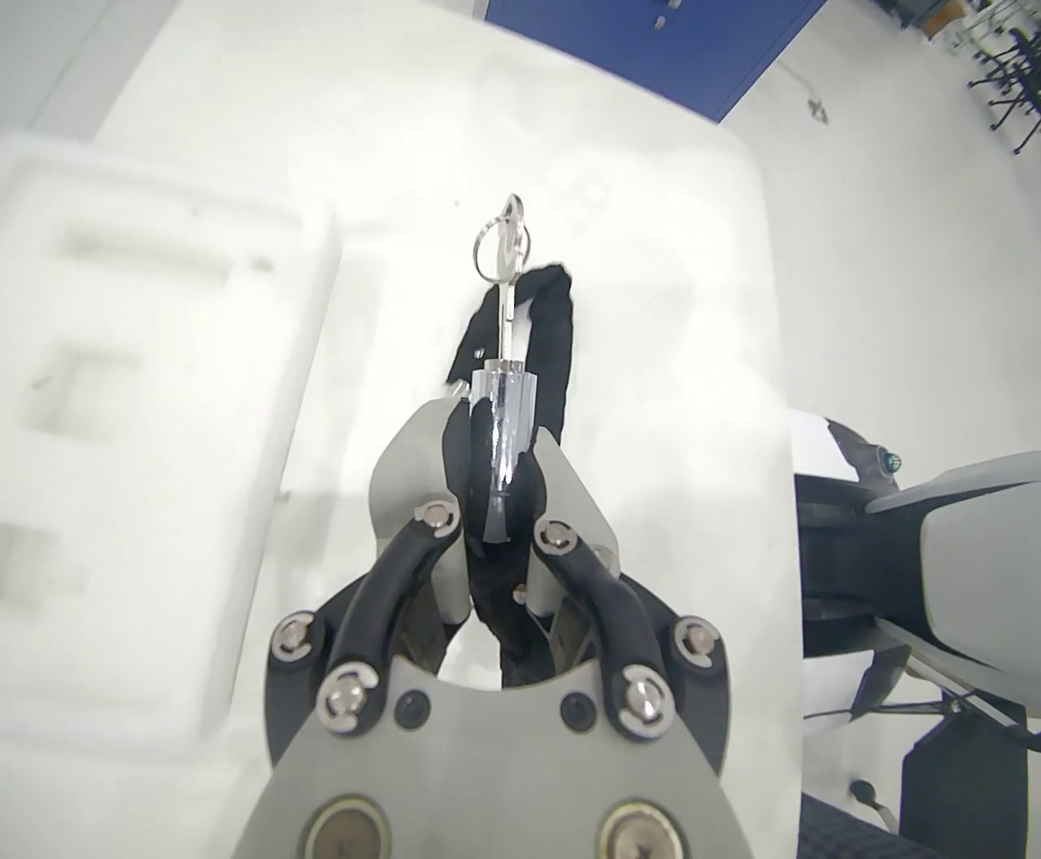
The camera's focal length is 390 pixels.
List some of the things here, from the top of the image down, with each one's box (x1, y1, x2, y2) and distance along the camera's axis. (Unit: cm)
blue cabinet: [486, 0, 824, 120]; 77.9 cm
white foam tray: [0, 136, 341, 752]; 20.1 cm

